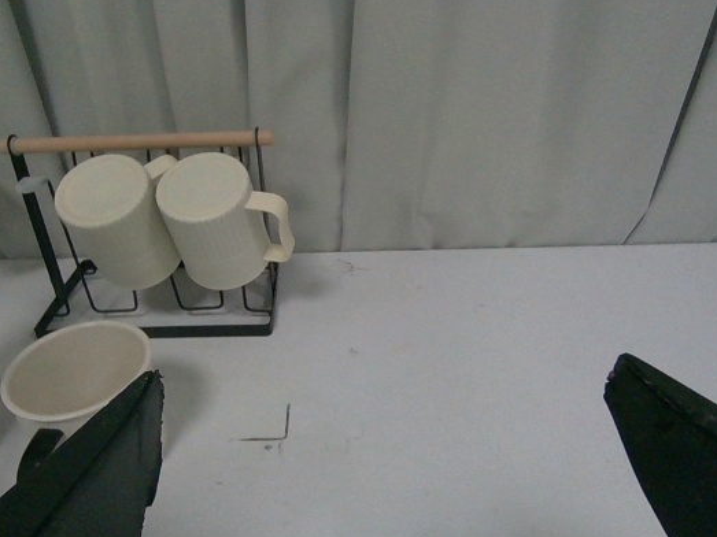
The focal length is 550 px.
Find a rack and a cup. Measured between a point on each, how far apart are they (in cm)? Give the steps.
Rack: pixel (246, 313), depth ≈ 53.5 cm
Cup: pixel (213, 210), depth ≈ 41.4 cm
Gap in the image plane ≈ 9.2 cm
Depth gap = 53.5 - 41.4 = 12.1 cm
Total distance = sqrt(gap in the image plane^2 + depth gap^2) = sqrt(9.2^2 + 12.1^2) = 15.2 cm
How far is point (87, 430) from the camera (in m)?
0.084
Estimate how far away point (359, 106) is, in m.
0.516
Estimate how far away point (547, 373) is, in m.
0.462
